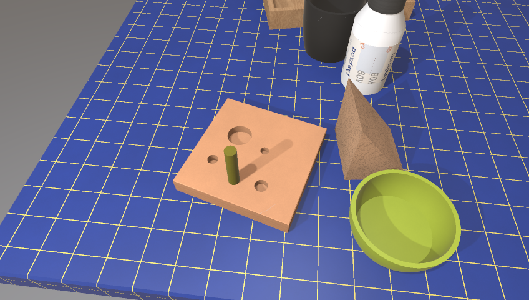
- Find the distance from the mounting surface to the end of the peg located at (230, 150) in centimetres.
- approximately 3.9cm
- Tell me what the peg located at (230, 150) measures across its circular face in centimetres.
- approximately 0.9cm
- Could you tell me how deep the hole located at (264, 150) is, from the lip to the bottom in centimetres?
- approximately 0.5cm
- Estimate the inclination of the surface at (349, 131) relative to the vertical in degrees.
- approximately 0 deg
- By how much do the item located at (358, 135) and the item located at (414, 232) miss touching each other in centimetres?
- approximately 0.9cm
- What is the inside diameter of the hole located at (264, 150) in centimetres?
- approximately 0.7cm
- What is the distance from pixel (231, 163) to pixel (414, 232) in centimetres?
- approximately 14.4cm
